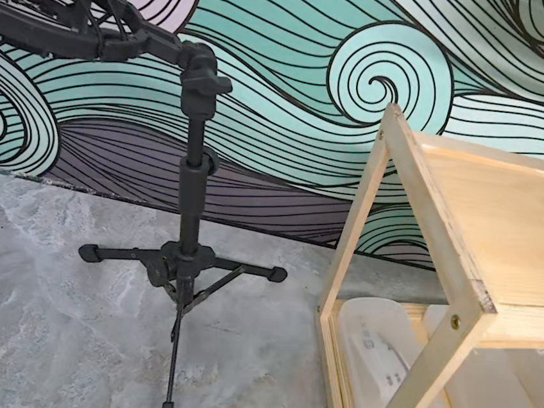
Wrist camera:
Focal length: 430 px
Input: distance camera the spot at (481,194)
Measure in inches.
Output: 11.0 inches.
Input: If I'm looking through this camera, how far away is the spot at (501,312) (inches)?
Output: 7.6 inches.
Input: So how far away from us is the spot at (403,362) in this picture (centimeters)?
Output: 36.6 centimeters.
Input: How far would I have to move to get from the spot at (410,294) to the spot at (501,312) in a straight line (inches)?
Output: 12.2 inches.
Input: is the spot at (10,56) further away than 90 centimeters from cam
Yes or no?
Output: No.
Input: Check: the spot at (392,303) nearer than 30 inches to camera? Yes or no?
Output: Yes.
